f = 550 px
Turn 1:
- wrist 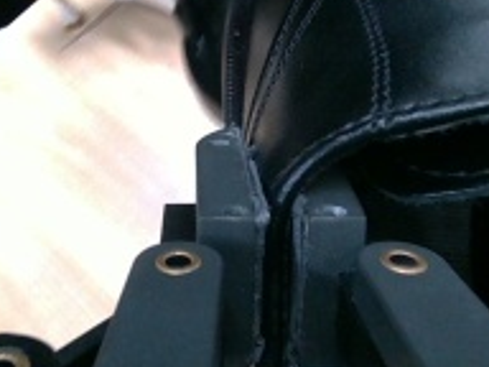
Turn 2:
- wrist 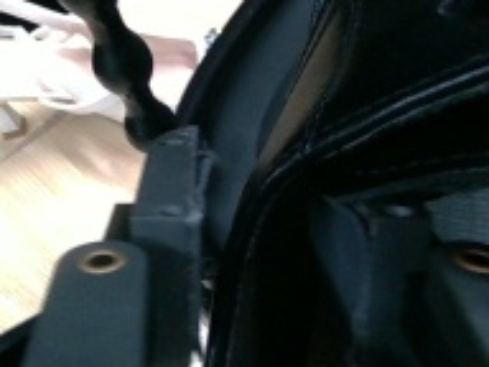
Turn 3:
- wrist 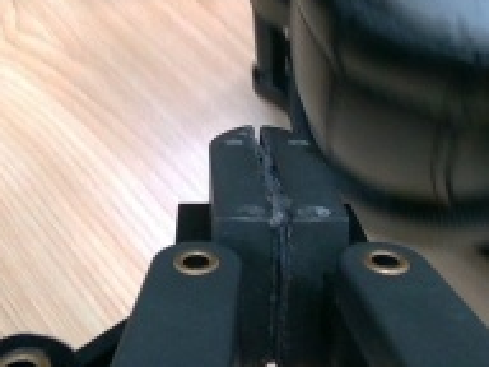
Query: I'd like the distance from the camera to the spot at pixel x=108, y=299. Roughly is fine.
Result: About 27 cm.
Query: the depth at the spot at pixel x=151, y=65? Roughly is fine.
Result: About 34 cm.
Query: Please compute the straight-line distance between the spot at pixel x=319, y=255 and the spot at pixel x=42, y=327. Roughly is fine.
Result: About 22 cm.
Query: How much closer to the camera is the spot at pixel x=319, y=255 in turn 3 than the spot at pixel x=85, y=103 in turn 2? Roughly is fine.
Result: 22 cm.
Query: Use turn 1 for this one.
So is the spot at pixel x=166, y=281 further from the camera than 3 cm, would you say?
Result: Yes.
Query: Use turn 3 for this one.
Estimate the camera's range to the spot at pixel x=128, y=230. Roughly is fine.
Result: About 28 cm.
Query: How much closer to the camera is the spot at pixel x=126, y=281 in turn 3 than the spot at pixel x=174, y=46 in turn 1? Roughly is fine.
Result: 13 cm.
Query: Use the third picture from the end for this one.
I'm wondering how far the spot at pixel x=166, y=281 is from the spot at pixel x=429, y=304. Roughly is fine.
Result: About 3 cm.
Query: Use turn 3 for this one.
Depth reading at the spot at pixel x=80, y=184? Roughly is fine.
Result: About 30 cm.
